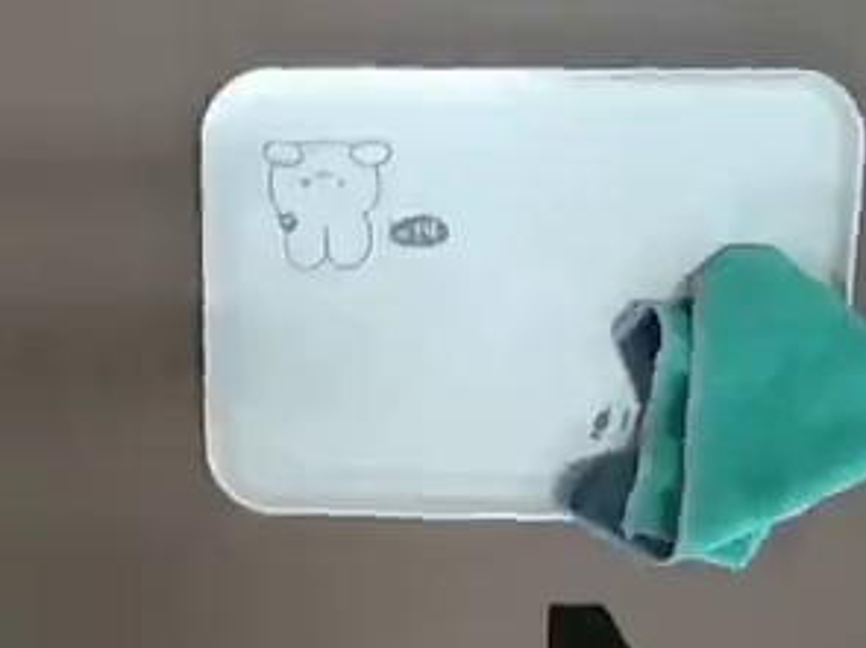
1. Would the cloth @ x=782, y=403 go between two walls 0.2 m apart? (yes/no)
Yes.
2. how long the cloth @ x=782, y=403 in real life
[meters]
0.160 m, roughly.
